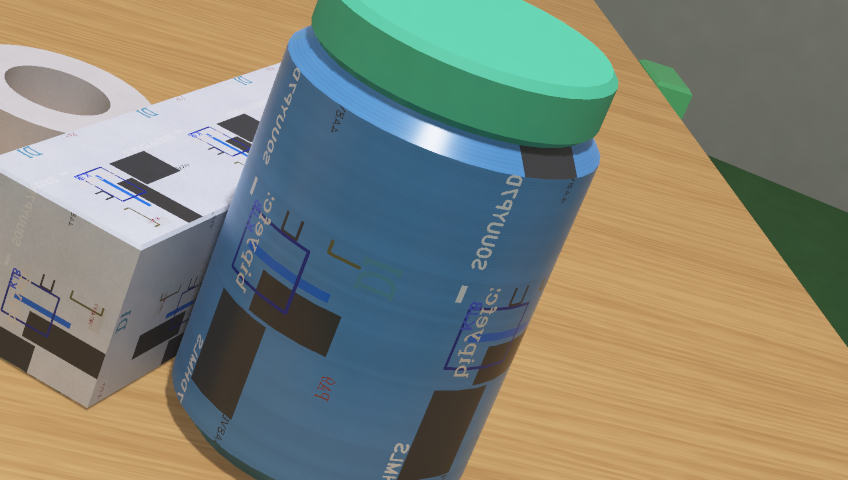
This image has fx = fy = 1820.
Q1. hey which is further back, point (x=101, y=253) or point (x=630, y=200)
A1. Point (x=630, y=200)

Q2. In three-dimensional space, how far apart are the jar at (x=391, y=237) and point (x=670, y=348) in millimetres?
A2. Approx. 213 mm

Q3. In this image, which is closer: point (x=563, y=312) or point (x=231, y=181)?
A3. Point (x=231, y=181)

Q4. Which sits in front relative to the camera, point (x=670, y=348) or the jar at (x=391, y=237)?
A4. The jar at (x=391, y=237)

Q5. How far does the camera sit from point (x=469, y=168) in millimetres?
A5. Approx. 383 mm

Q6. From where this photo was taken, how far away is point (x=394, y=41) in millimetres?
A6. Approx. 380 mm

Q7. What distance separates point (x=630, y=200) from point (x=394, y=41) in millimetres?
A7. Approx. 329 mm

